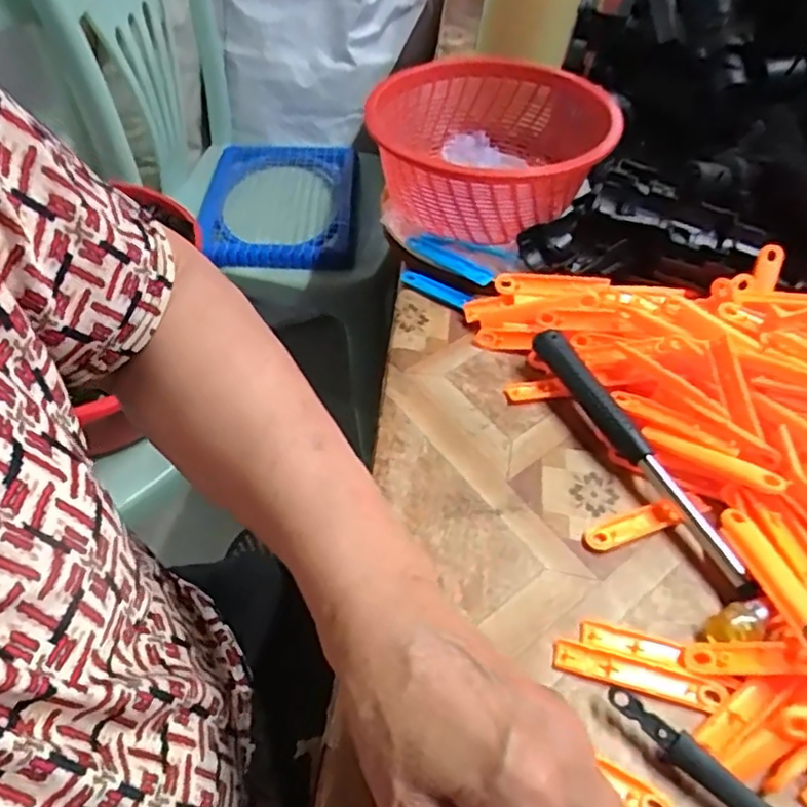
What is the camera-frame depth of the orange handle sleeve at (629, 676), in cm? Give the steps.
Edge pixels: (552, 653), (724, 702)
Real span parallel to the image plane ≈ 8.3 cm
Span in pixels = √((724 - 552)² + (702 - 653)²) = 179 px
Focal length ≈ 650 px
Depth = focal length · real span / span in pixels = 650 · 8.3 / 179 = 30.1 cm
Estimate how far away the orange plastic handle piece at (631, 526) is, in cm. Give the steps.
Edge pixels: (582, 545), (676, 509)
Real span parallel to the image plane ≈ 5.4 cm
Span in pixels = √((676 - 582)² + (545 - 509)²) = 101 px
Depth = focal length · real span / span in pixels = 650 · 5.4 / 101 = 34.8 cm
